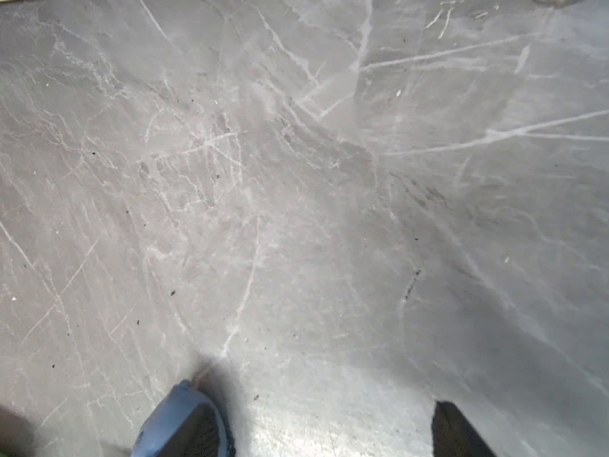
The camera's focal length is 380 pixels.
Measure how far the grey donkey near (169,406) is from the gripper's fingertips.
9.3 centimetres
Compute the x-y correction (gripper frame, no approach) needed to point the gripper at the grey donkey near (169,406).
6.5 centimetres to the left; 5.1 centimetres down
